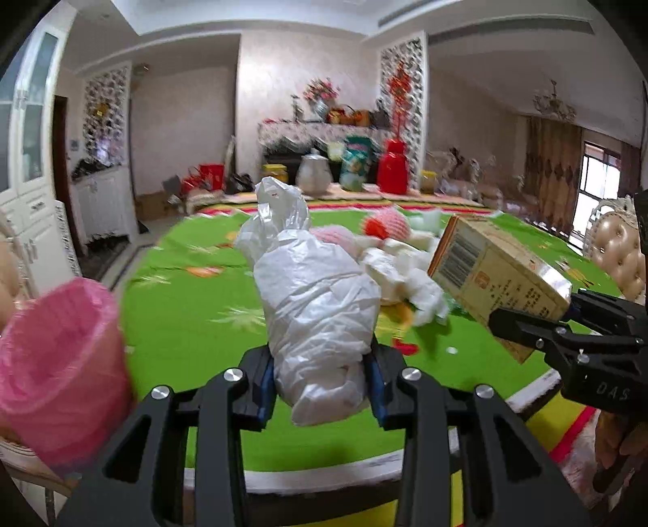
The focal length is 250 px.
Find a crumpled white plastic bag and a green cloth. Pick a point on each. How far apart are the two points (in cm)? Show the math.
Crumpled white plastic bag: at (316, 300), depth ≈ 8.6 cm
Green cloth: at (182, 308), depth ≈ 27.3 cm
Gap in the image plane ≈ 17.7 cm
Depth gap = 27.3 - 8.6 = 18.7 cm
Straight-line distance = sqrt(gap in the image plane^2 + depth gap^2) = sqrt(17.7^2 + 18.7^2) = 25.7 cm
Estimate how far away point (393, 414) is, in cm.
6.2
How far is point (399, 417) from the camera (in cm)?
6.2
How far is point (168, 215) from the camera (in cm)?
341.1
